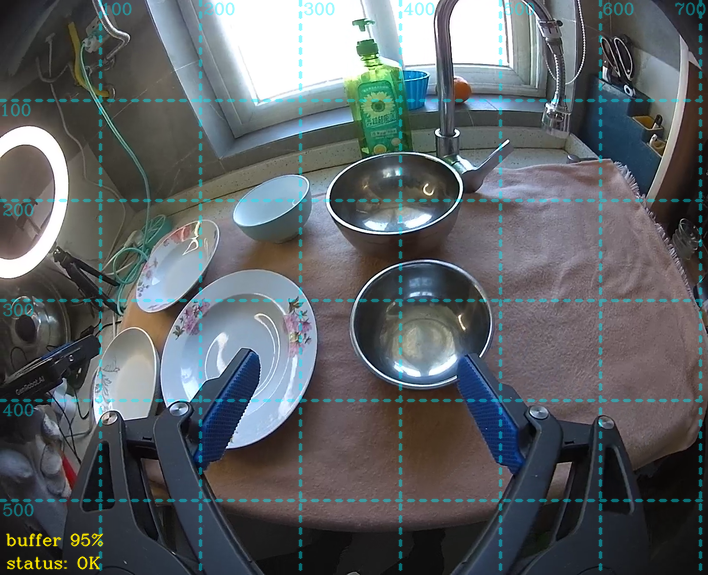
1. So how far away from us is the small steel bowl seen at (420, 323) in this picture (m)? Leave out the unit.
0.235
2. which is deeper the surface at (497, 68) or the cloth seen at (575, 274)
surface at (497, 68)
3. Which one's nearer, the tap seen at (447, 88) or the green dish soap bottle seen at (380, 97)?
tap
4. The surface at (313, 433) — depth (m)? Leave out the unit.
0.209
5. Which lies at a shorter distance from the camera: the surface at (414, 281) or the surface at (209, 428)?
surface at (209, 428)
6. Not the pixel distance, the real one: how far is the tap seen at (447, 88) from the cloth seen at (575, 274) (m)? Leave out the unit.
0.269
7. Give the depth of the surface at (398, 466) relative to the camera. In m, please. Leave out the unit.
0.181
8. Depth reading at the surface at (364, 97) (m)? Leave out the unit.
0.327
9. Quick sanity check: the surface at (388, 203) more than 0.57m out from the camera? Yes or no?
no
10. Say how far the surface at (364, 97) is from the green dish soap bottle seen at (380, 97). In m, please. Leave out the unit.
0.024
